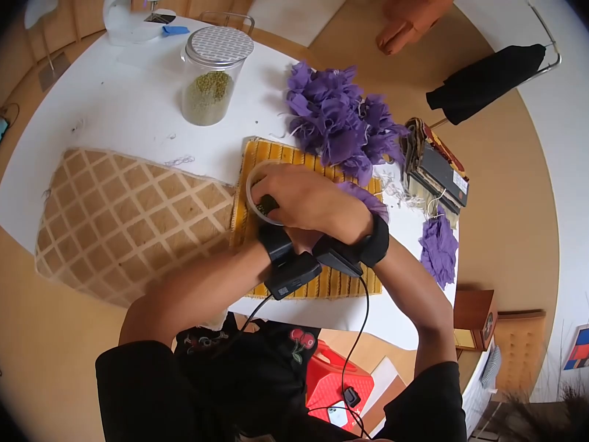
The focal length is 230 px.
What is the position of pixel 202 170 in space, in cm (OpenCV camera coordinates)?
(-13.9, -7.7, 31.6)

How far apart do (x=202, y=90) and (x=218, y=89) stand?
26mm

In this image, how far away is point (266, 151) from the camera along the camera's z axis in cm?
36.6

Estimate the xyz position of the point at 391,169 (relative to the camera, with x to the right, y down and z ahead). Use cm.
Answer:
(23.3, -12.4, 49.9)

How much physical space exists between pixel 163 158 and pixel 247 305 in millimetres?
257

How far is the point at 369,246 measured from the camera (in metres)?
0.224

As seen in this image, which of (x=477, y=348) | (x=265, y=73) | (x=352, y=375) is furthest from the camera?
(x=477, y=348)

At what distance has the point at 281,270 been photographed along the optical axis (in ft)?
0.919

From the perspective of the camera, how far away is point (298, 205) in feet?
0.793

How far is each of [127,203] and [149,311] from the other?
15.3 cm

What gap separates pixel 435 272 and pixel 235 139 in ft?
1.882

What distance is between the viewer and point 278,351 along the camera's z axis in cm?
50.2

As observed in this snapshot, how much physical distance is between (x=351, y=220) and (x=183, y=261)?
0.223 metres

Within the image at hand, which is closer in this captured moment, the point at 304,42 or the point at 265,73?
the point at 265,73

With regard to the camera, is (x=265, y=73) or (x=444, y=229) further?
(x=444, y=229)

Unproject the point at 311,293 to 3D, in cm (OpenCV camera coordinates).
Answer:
(2.7, 11.8, 35.5)

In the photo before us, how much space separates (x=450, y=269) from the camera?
54.6 centimetres

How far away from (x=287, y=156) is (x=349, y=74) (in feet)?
0.921

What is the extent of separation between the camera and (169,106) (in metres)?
0.295

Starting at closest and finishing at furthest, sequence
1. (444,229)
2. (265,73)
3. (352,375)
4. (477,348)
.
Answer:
(265,73)
(444,229)
(352,375)
(477,348)

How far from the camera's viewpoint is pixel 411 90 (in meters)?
1.156

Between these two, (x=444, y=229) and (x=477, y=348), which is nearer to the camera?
(x=444, y=229)

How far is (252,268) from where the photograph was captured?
27.8 cm
